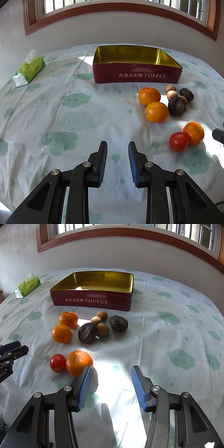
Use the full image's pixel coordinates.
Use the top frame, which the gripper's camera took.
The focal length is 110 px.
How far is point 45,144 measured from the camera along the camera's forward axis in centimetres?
14.9

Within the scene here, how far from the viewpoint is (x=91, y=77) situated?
27.0 cm

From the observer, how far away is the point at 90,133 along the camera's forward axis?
16.3 centimetres

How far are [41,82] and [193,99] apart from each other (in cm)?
45.1

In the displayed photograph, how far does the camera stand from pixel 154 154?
0.136 meters

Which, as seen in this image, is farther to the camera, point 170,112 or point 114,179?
point 170,112

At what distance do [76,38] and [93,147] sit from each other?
744mm

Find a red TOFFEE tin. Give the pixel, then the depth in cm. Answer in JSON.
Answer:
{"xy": [137, 75], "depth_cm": 23.4}

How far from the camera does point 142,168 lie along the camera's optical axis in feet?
0.235

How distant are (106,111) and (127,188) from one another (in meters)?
0.130

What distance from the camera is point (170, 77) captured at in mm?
234

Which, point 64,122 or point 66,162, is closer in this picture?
point 66,162

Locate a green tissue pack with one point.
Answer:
[29,70]

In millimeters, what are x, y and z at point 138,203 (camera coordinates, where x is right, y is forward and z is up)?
(32, 92, -114)

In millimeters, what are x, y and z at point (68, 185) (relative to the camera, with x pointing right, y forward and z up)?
(-36, 63, -57)

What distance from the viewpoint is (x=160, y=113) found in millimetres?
153

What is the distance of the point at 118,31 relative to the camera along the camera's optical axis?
1.776ft

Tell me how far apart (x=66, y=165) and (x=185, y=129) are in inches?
7.47

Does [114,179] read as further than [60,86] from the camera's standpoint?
No
